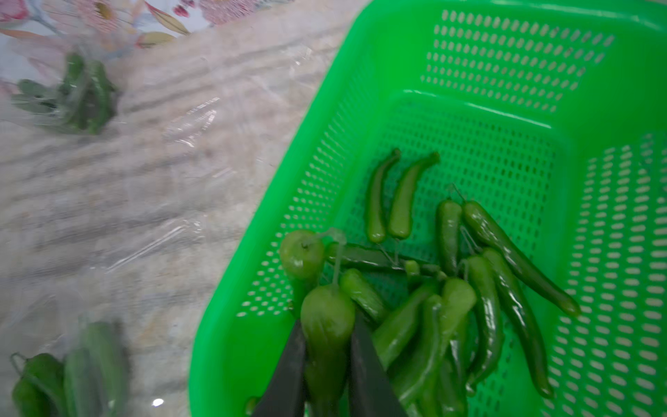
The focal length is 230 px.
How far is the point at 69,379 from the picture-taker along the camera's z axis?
0.235 metres

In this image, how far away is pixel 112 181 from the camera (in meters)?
0.337

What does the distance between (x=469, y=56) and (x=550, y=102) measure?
0.301 ft

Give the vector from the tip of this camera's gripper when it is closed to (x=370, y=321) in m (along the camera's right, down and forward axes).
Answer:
(0.035, 0.039, 0.089)

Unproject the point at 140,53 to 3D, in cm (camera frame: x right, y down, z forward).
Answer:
(-32.9, -24.2, 41.3)

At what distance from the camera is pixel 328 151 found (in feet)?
0.705

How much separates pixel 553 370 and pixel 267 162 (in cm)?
32.2

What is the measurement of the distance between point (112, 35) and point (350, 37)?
0.424m

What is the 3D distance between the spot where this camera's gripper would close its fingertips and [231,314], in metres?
0.100

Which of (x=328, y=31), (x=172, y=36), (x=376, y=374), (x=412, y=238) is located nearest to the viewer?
(x=376, y=374)

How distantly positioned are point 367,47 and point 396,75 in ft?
0.218

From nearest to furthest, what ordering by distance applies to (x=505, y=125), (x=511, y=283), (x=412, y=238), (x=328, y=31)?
(x=511, y=283) → (x=412, y=238) → (x=505, y=125) → (x=328, y=31)

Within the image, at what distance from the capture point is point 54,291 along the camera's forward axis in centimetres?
29.6

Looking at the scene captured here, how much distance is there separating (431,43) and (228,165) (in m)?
0.272

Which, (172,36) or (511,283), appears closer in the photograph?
(511,283)

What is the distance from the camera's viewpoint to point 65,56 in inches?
15.69

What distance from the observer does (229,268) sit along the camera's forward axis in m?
0.167

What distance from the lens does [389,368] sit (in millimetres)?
156

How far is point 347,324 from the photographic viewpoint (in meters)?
0.079

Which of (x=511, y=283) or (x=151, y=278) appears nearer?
(x=511, y=283)

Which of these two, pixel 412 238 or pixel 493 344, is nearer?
pixel 493 344

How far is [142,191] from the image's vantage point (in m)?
0.322

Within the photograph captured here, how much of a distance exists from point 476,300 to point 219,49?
47.1cm

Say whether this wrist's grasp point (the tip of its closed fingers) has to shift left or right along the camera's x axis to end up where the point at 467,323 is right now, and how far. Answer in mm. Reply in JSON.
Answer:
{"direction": "right", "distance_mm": 105}

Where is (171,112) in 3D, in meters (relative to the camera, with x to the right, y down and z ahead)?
(-0.237, -0.126, 0.360)

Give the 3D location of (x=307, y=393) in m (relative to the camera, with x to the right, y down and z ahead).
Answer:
(-0.006, 0.060, 0.077)

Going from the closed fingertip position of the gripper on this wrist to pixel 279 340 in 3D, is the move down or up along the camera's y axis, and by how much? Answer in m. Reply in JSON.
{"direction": "down", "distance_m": 0.060}
